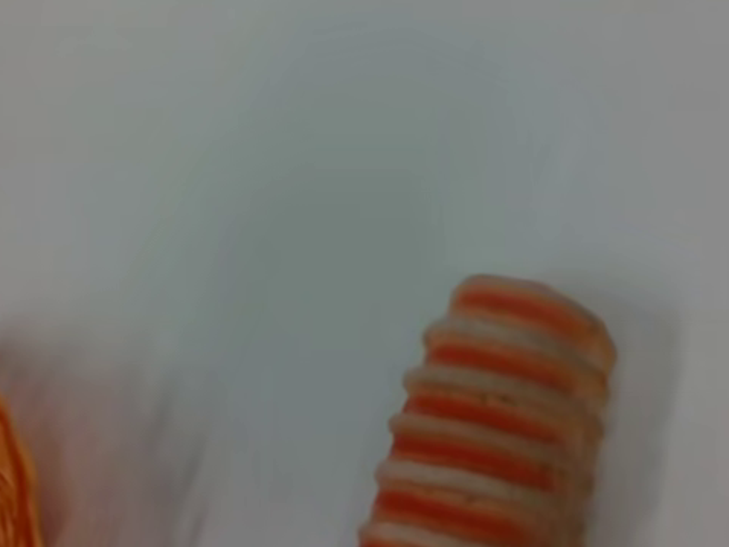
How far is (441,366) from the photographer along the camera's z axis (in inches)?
11.22

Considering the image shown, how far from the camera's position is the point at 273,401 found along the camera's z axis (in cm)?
34.0

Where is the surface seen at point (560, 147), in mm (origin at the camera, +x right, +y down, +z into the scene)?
(72, -46, 345)

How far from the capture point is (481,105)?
0.366 metres

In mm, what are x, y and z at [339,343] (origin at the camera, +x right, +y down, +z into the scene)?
(-9, 26, 341)

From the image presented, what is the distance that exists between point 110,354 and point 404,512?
6.42 inches

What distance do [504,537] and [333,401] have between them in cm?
9.3

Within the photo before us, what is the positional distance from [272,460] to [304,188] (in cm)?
11.5

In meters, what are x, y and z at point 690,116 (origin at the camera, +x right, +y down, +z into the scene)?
(0.113, -0.055, 0.331)

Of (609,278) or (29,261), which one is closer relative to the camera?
(609,278)

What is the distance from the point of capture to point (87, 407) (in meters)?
0.370

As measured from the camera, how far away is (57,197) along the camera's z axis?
43.2cm

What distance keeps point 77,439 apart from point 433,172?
176mm

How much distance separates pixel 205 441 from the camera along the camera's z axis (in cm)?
34.2

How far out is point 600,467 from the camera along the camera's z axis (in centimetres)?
28.8

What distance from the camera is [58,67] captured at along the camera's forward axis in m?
0.475

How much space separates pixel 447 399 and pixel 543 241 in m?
0.080

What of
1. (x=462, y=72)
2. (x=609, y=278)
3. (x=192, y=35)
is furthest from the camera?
(x=192, y=35)

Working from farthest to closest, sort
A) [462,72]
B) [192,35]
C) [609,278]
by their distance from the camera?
1. [192,35]
2. [462,72]
3. [609,278]

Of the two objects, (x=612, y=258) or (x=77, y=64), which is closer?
(x=612, y=258)

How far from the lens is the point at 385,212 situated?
36.0 centimetres

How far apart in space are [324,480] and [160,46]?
0.243 meters
